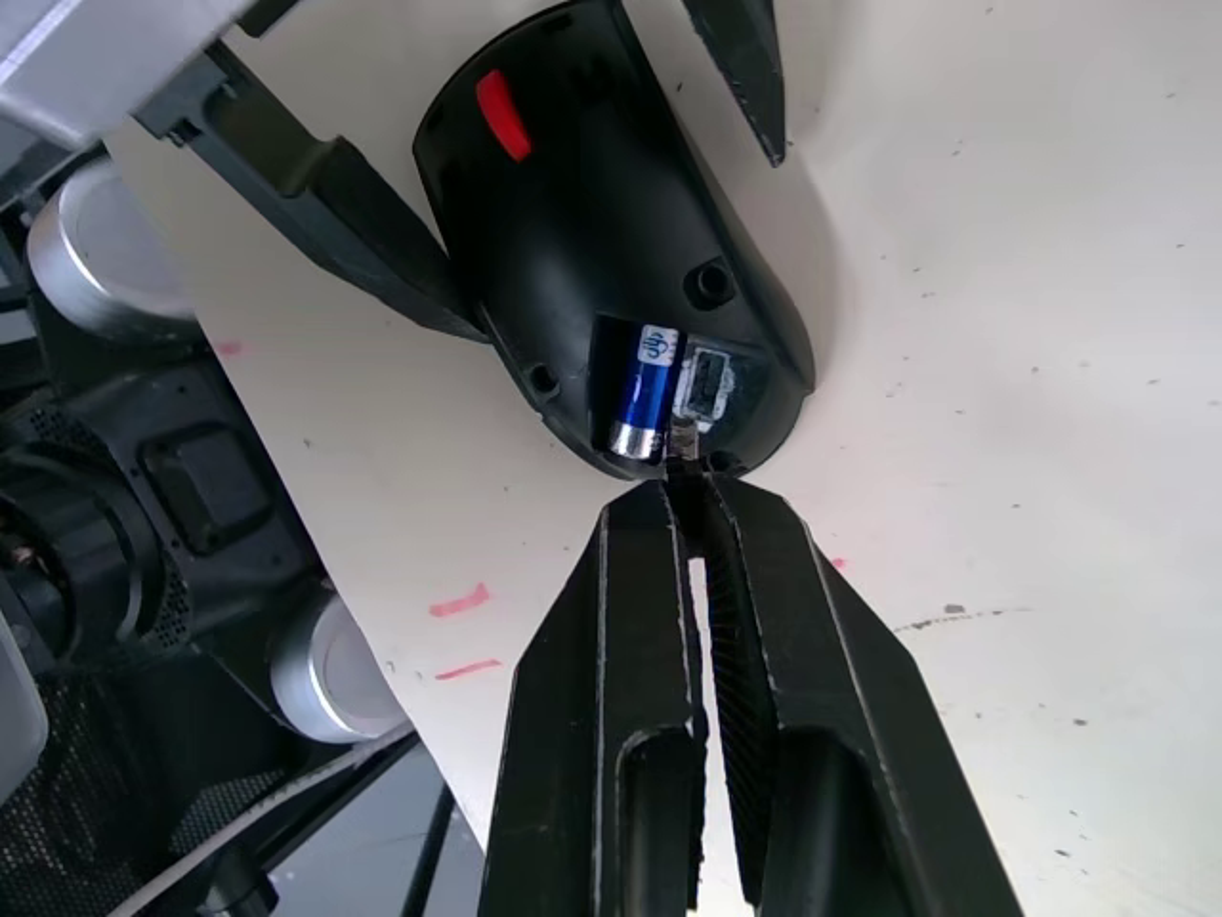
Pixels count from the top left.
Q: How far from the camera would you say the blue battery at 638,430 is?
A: 16 cm
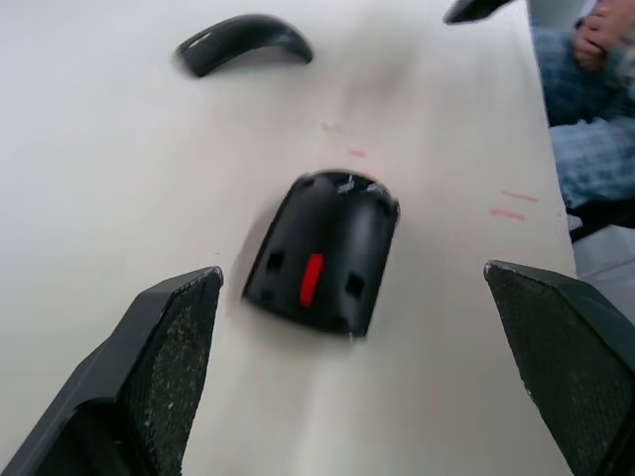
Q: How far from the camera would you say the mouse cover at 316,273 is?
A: 17 cm
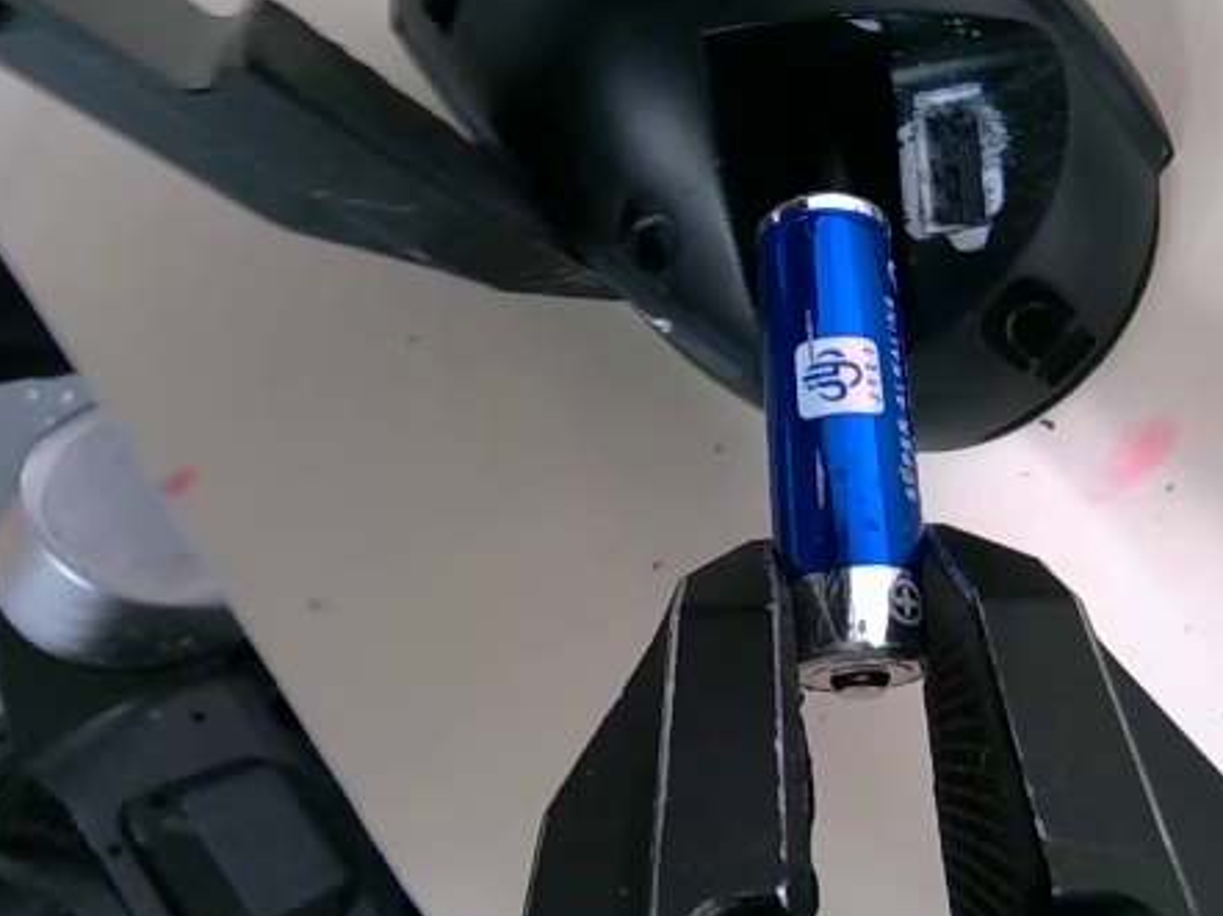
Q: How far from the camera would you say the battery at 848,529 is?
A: 9 cm
